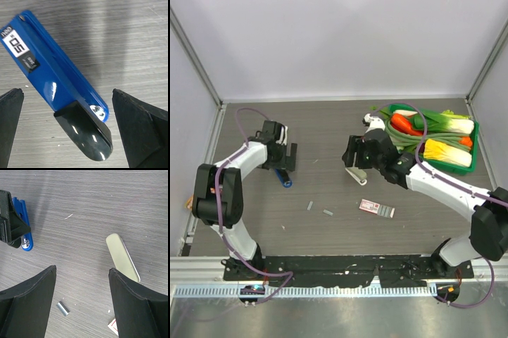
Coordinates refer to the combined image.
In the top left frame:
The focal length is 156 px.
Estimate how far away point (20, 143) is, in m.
0.22
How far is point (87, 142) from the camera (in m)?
0.13
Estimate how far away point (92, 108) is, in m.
0.18
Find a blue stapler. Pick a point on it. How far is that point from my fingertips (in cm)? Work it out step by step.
Where the fingertips would meet: pixel (67, 92), depth ≈ 14.9 cm
Blue stapler: pixel (50, 71), depth ≈ 12.3 cm
Forward = object depth - fingertip depth = 12.3 - 14.9 = -2.6 cm
Right of the fingertips ≈ -1.2 cm
Down from the fingertips ≈ -2.0 cm
Total distance = √(forward² + right² + down²) = √((-2.6)² + (-1.2)² + (-2.0)²) = 3.5 cm
